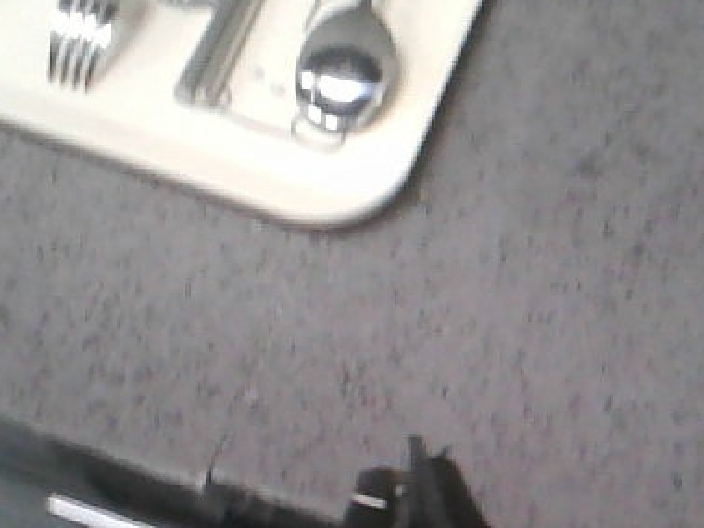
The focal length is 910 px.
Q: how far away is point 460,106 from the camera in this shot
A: 343 millimeters
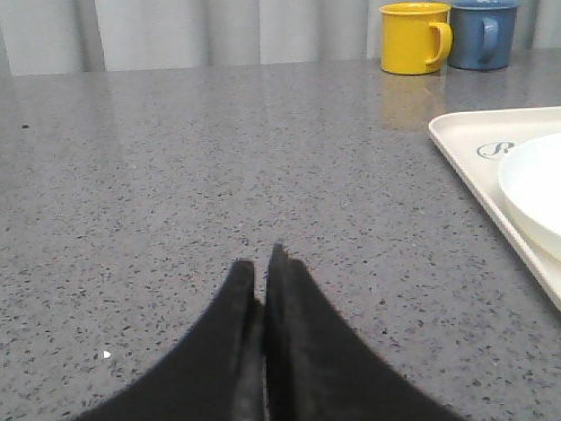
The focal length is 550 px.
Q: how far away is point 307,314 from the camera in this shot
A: 94 millimeters
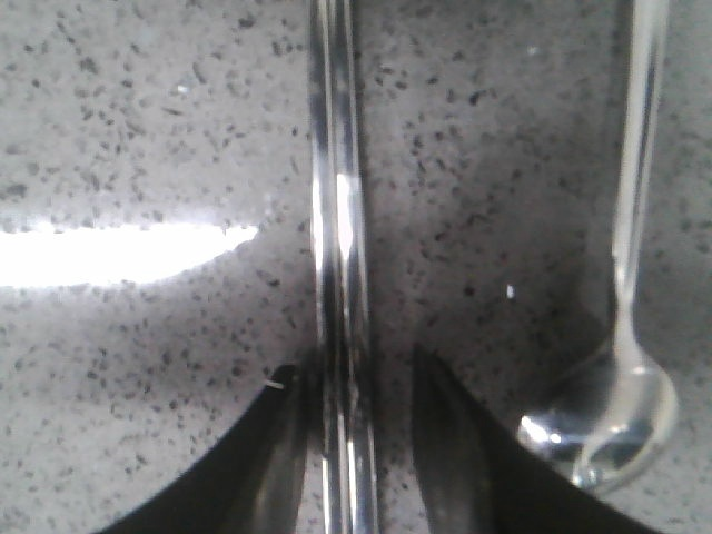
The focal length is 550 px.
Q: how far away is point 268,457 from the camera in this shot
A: 79 millimeters
